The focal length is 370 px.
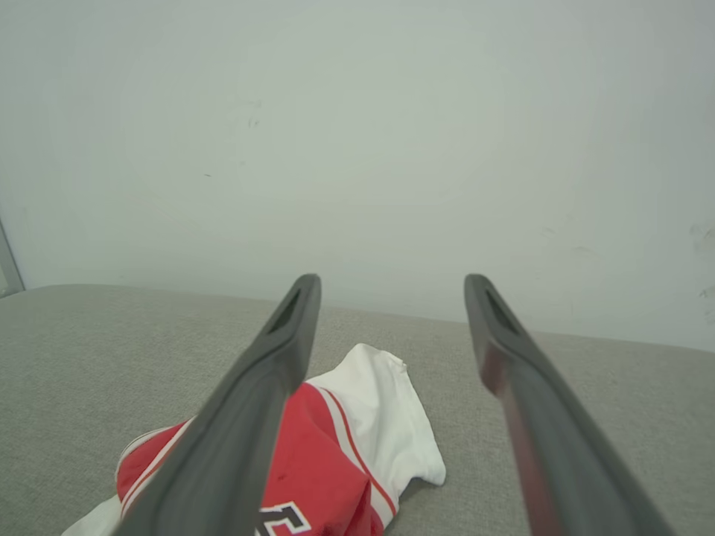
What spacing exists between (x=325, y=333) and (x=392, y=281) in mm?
234

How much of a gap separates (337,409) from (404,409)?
66 mm

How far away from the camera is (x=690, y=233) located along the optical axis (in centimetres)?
48.5

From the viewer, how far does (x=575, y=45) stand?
459 mm

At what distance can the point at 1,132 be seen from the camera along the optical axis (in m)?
0.795

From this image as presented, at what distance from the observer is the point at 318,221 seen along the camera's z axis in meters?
0.651

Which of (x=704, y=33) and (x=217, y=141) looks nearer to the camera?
(x=704, y=33)

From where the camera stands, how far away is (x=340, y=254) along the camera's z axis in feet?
2.160

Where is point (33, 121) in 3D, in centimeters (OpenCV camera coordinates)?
(-65.7, -29.8, 76.0)

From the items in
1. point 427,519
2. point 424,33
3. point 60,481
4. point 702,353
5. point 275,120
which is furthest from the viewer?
point 275,120

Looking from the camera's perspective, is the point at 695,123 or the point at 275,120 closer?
the point at 695,123

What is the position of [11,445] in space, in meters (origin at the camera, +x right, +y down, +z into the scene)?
(-0.273, 0.141, 0.295)

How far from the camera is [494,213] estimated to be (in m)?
0.558

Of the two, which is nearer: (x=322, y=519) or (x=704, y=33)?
(x=322, y=519)

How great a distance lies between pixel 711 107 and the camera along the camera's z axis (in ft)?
1.414

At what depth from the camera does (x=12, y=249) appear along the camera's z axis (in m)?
0.912

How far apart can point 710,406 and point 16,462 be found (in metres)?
0.588

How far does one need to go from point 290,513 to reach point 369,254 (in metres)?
0.494

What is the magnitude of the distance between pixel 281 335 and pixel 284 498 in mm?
138

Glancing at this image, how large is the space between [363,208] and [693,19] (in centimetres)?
52.3

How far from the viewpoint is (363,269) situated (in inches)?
25.79

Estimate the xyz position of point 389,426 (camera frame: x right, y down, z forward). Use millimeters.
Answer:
(25, 125, 285)

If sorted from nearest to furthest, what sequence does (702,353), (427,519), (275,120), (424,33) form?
(427,519) < (702,353) < (424,33) < (275,120)
